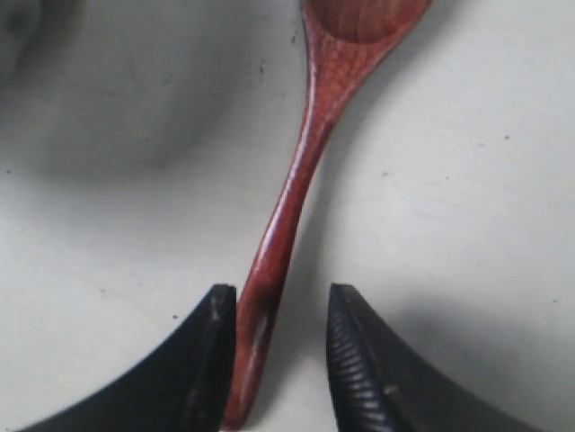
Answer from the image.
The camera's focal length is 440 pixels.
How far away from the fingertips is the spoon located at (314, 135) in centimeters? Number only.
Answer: 5.1
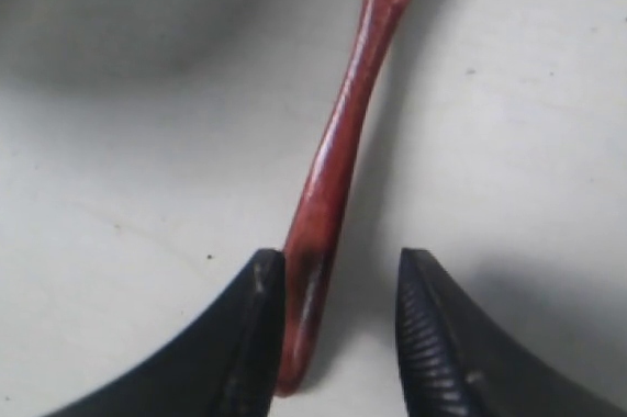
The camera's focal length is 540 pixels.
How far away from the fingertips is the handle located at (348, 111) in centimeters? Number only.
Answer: 4.0
